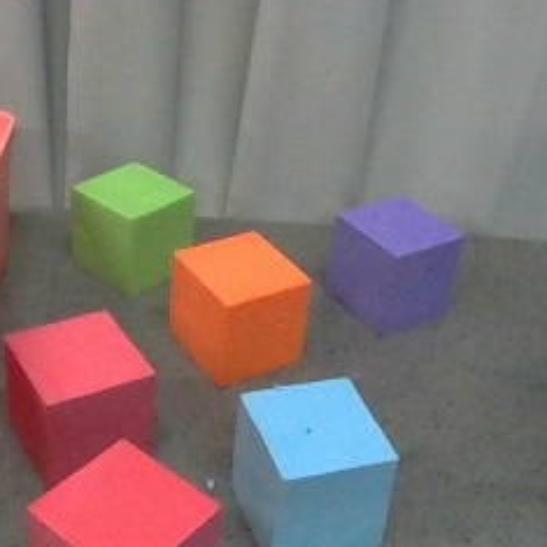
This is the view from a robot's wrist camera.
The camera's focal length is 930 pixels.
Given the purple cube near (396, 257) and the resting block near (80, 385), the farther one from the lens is the purple cube.
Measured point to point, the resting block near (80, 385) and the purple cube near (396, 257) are 9.0 inches apart.
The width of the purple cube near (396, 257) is 3.1 inches.
